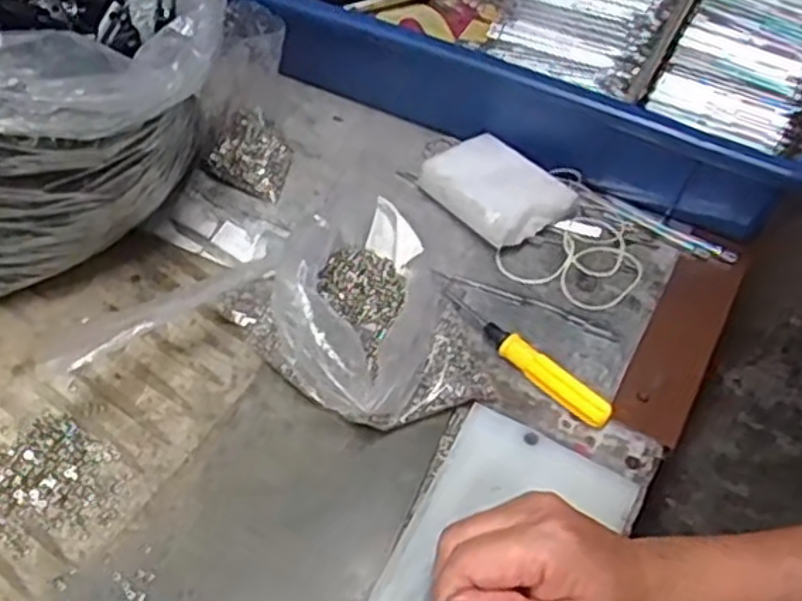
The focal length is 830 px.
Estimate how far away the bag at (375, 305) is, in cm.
46.2
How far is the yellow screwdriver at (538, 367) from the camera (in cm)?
46.9
